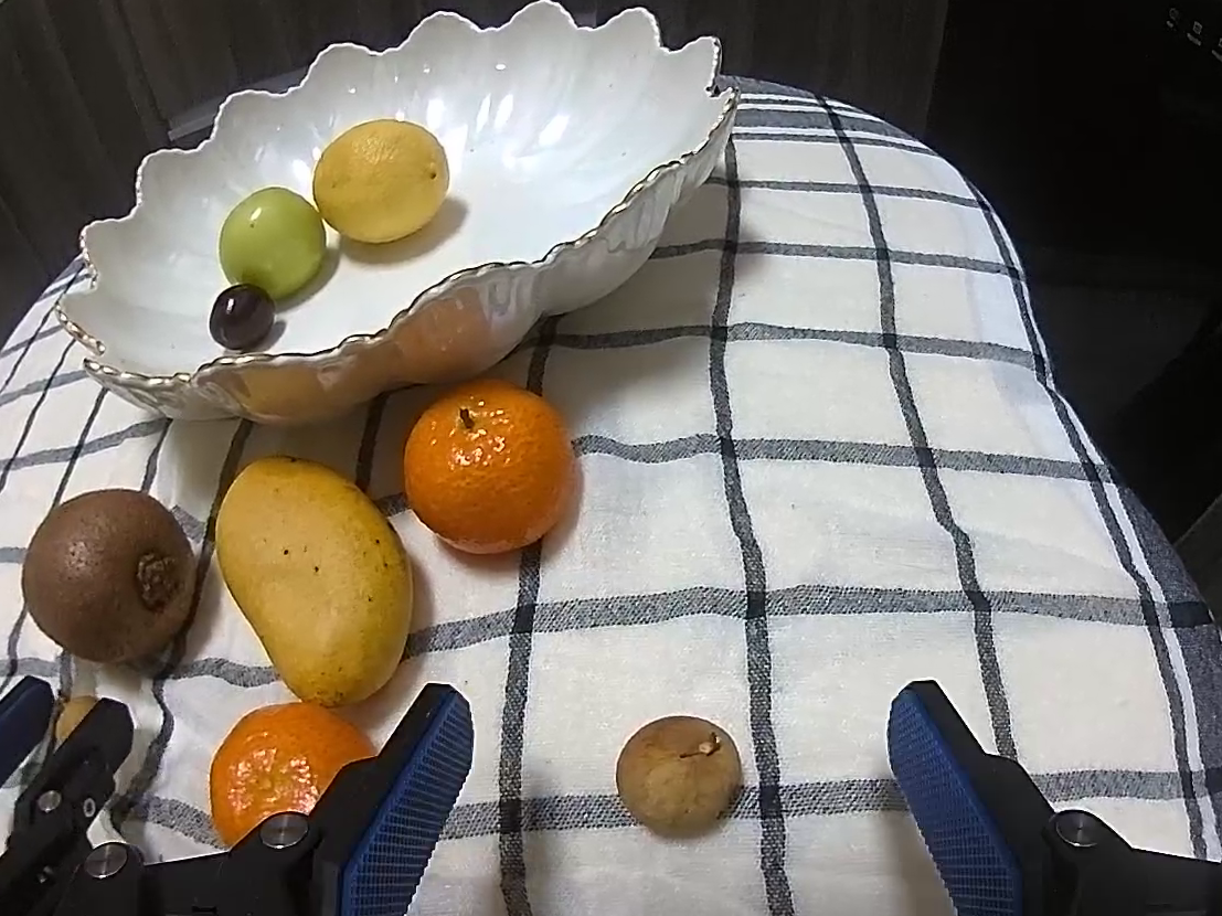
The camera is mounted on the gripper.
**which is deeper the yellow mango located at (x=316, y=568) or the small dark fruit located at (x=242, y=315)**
The small dark fruit, by depth.

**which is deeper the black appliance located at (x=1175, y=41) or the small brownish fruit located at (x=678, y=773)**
The black appliance, by depth.

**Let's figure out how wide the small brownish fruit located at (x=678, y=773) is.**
2.7 cm or so.

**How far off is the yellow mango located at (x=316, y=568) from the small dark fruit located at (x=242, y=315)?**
Best guess: 13.9 cm.

